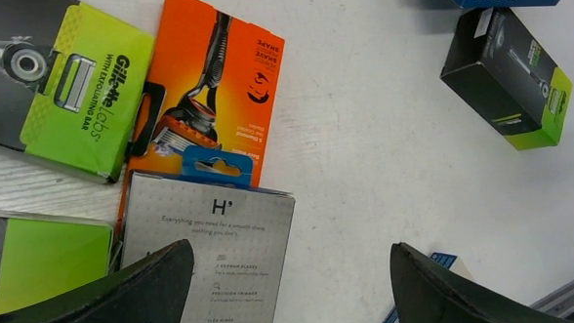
To reach the black-and-lime box at (71, 63), the orange pack would have to move horizontally in the image, toward the left.
direction to move the green box at (48, 256) to reach the orange pack, left or right: right
Relative to the orange pack, the green box at (48, 256) in camera depth is closer.
